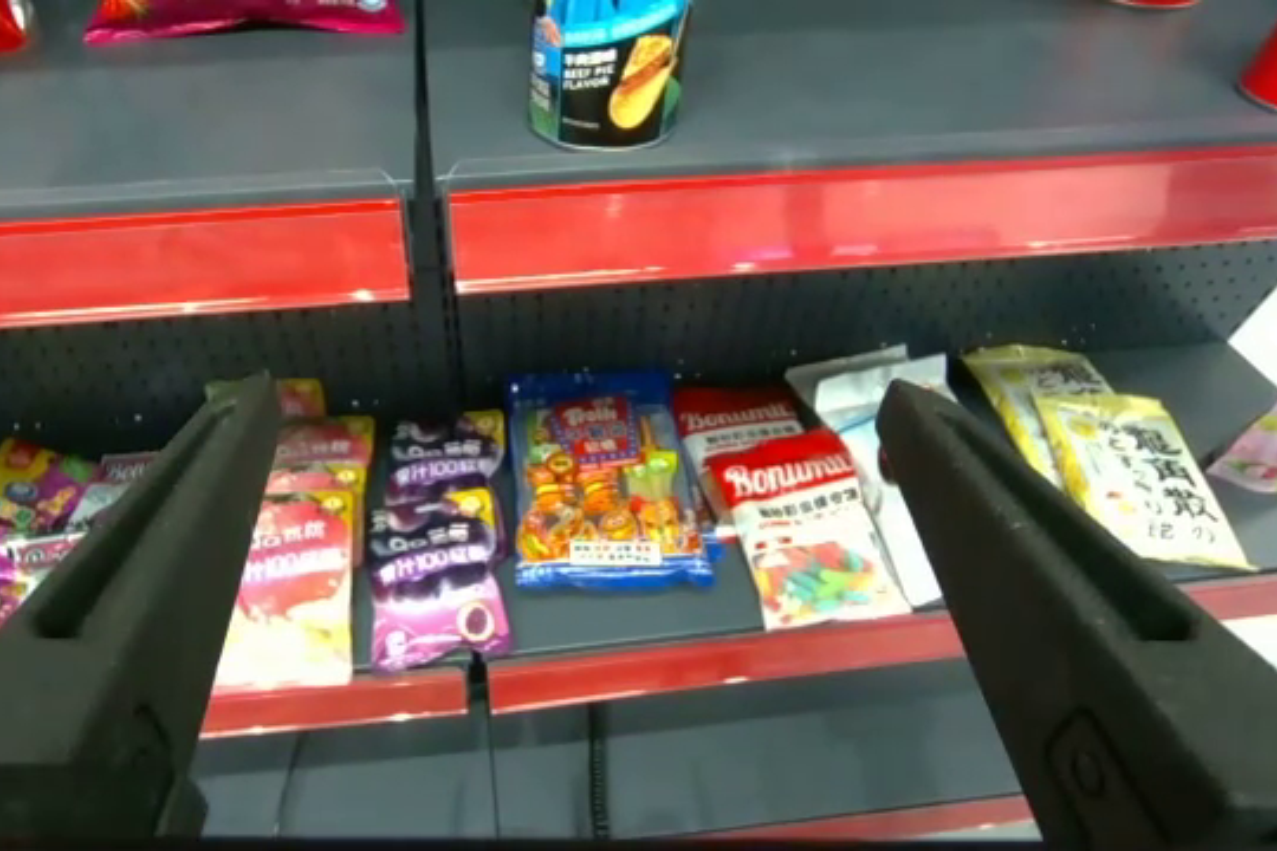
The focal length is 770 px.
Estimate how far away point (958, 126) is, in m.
0.33
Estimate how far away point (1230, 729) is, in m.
0.07
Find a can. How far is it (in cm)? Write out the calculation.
Pixel: (608, 43)
Edge pixels: (533, 74), (679, 74)
Size in the image = 679 − 533 = 146 px
Actual size ≈ 5.9 cm
Distance from the camera = focal length × actual size / size in the image = 770 × 5.9 / 146 = 31.1 cm
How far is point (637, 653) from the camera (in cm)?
61.6
